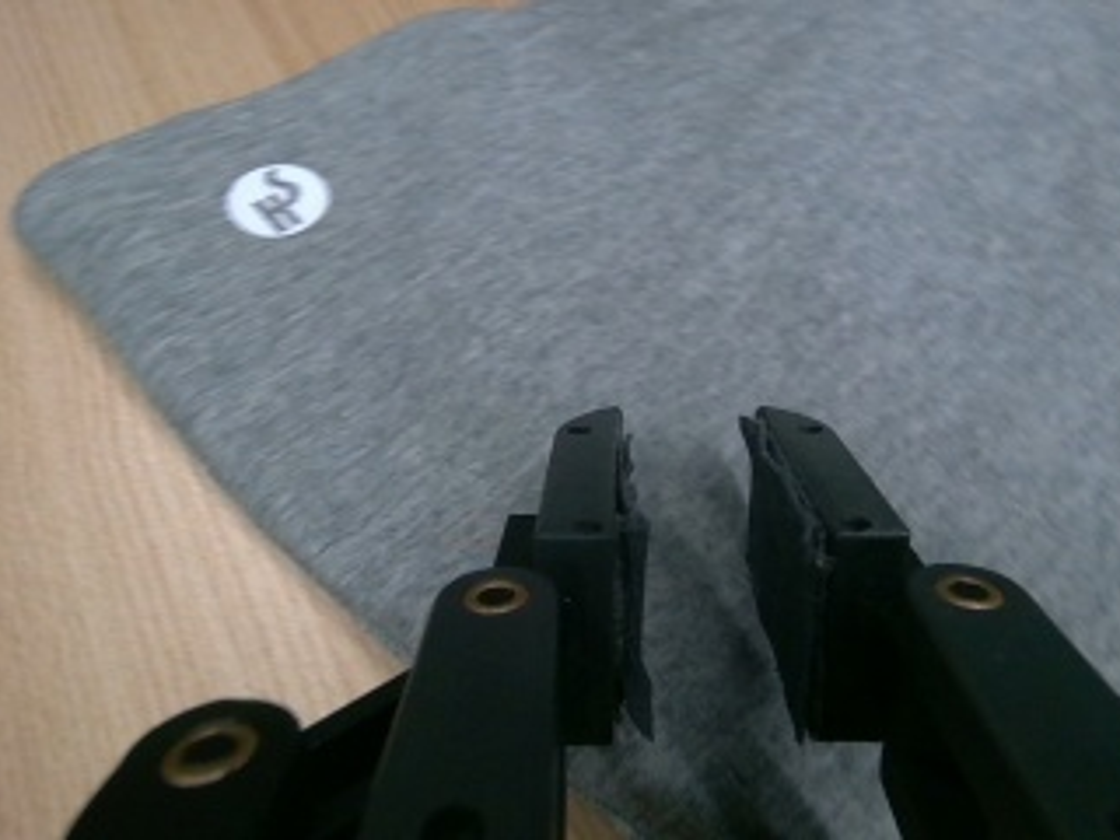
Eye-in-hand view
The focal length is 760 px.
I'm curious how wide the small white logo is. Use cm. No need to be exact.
2 centimeters
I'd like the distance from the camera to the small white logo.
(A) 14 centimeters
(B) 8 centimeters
A
